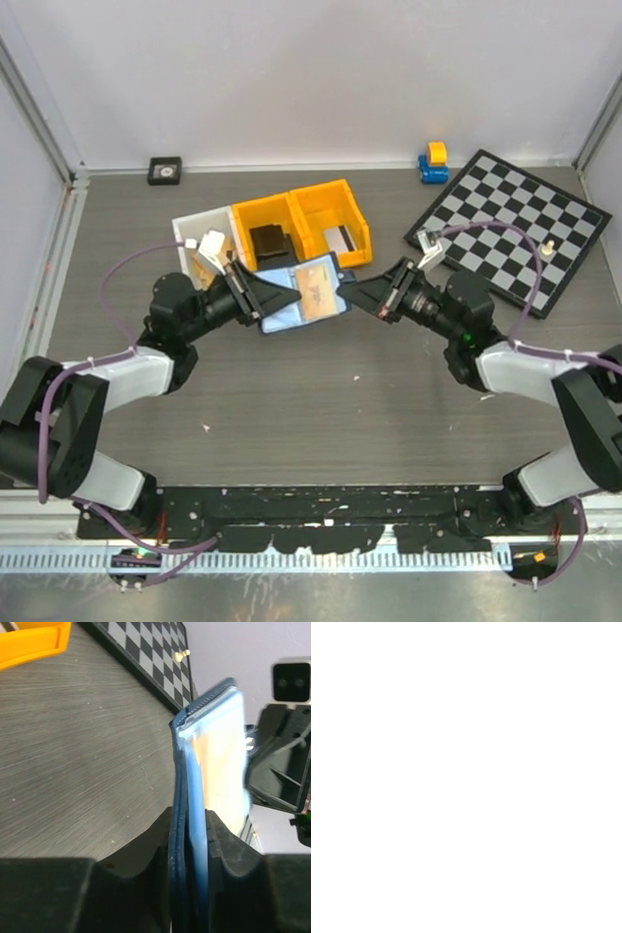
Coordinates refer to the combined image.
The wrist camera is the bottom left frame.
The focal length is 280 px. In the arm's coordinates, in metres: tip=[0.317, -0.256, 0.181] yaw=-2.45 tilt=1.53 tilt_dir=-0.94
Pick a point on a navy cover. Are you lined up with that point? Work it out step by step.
Navy cover: at (180, 778)
Going straight down, the gripper lands at: (5, 865)
Error right in the image ~ -0.032 m (measured parallel to the ground, though from here the point appears right of the landing spot)
Error up in the image ~ -0.004 m
Image right, in the arm's axes = (cos(yaw), sin(yaw)) = (cos(-2.45), sin(-2.45)) = (-0.770, -0.638)
Image up, in the arm's axes = (-sin(yaw), cos(yaw)) = (0.638, -0.770)
Move = error right * image right + error up * image up = -0.032 * (-0.770, -0.638) + (-0.004) * (0.638, -0.770) = (0.022, 0.023) m
New position = tip + move = (0.317, -0.256) + (0.022, 0.023) = (0.339, -0.233) m
Distance to move = sqrt(0.022**2 + 0.023**2) = 0.032 m
Lined up (within 0.02 m)? 0.032 >= 0.02, so no
